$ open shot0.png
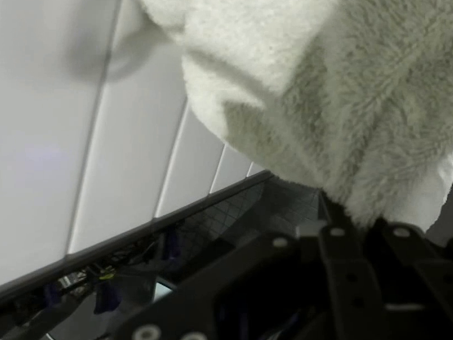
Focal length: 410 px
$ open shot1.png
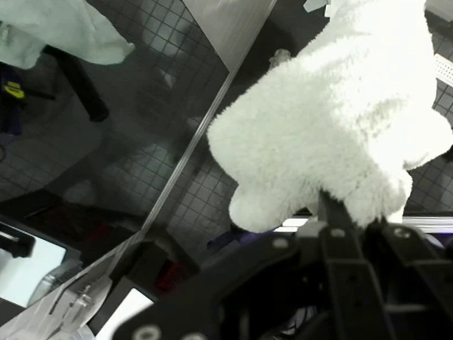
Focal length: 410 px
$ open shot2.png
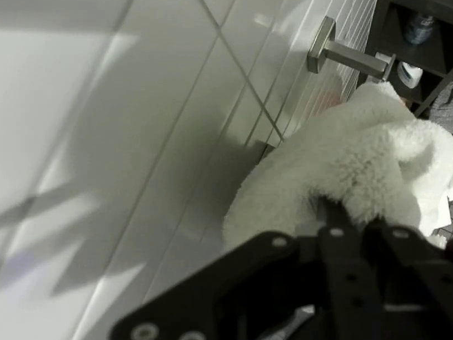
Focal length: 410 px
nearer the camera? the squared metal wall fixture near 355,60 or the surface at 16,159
surface at 16,159
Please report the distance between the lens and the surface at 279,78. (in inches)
14.6
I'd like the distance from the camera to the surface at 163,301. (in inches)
3.8
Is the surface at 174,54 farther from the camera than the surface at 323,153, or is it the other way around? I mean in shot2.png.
surface at 174,54
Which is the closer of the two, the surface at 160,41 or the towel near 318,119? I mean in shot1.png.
towel near 318,119
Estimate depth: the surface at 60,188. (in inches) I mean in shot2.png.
6.2
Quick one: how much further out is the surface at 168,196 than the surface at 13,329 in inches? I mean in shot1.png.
28.9
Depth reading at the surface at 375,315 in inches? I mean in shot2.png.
3.2
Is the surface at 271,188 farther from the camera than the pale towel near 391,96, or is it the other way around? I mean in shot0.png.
surface at 271,188
